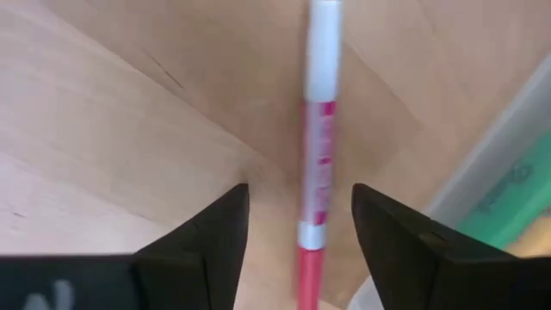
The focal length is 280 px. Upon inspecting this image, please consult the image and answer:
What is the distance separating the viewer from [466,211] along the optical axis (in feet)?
0.44

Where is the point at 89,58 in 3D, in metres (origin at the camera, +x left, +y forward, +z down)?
(0.055, 0.082, -0.028)

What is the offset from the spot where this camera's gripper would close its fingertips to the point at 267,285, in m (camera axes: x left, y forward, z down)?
(0.014, 0.020, 0.043)

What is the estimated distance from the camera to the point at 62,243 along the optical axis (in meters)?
0.10

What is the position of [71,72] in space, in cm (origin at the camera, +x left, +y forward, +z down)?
(6.1, 8.3, -2.4)

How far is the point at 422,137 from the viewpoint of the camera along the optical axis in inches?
4.45

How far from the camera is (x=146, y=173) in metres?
0.10

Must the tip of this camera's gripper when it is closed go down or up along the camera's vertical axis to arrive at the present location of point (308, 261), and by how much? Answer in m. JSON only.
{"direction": "down", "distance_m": 0.029}

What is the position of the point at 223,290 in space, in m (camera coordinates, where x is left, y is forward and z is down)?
(0.013, 0.073, 0.036)

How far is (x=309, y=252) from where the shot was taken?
0.12 metres

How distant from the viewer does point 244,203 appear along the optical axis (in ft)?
0.30

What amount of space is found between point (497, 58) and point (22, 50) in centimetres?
15.9

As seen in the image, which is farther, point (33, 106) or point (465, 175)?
point (465, 175)

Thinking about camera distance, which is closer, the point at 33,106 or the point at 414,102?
the point at 33,106

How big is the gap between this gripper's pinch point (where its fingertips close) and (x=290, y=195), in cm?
0.6

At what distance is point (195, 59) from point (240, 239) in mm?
59

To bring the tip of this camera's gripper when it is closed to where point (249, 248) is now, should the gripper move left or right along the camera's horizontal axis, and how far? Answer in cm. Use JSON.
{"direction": "left", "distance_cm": 2.1}

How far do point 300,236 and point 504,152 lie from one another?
0.10 meters

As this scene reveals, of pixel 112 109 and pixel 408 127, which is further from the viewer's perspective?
pixel 408 127

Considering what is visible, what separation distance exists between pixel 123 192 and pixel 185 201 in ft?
0.07

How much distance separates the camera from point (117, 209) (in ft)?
0.34

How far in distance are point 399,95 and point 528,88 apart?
0.06m

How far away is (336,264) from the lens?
0.433 ft

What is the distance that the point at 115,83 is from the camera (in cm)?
8.6

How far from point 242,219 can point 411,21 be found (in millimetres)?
87
